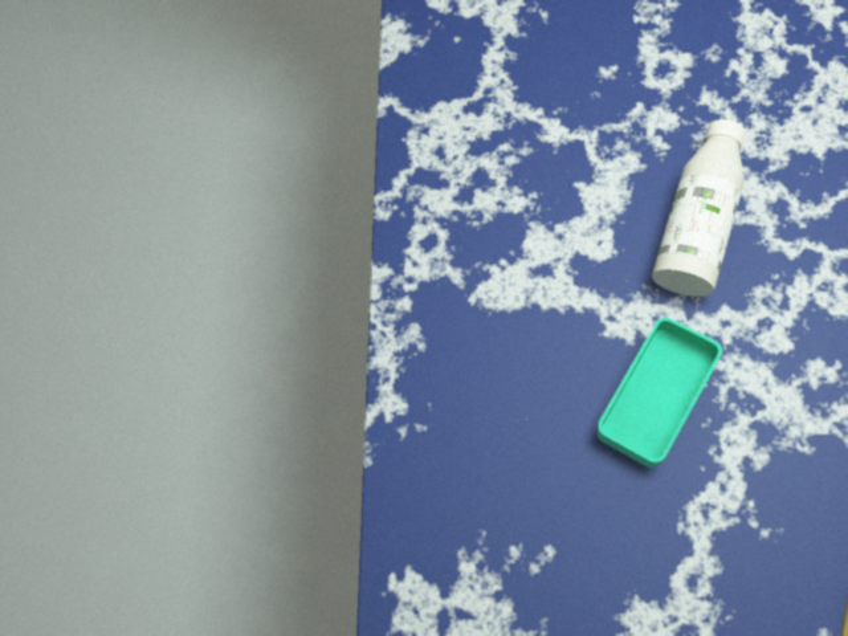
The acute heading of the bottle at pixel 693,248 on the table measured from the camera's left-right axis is 70 degrees.
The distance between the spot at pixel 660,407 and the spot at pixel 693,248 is 12.8cm.
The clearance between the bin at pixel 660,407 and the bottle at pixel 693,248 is 3.2cm.
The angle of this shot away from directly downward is 20 degrees.
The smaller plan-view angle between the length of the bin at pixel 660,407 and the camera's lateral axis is 58 degrees.
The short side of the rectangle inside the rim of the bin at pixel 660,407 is 5.0cm.
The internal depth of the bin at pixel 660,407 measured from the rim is 2.4cm.
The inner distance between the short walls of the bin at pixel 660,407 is 10.3cm.
